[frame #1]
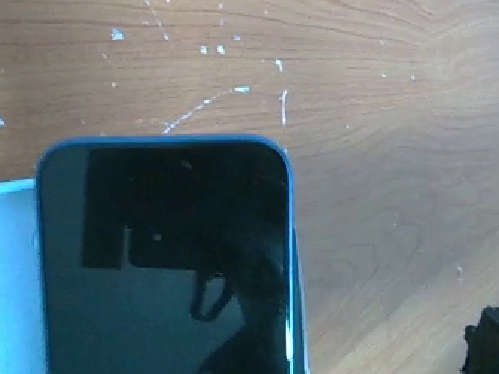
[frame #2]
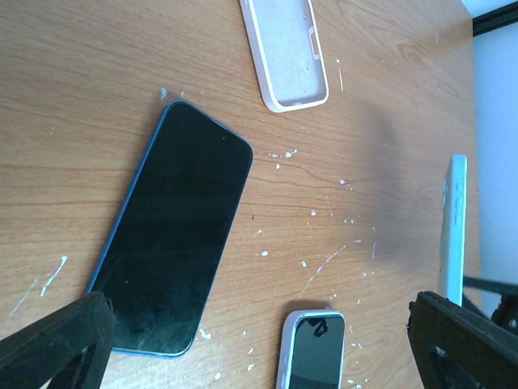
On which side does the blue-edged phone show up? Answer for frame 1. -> left
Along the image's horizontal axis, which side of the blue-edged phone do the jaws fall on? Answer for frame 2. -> left
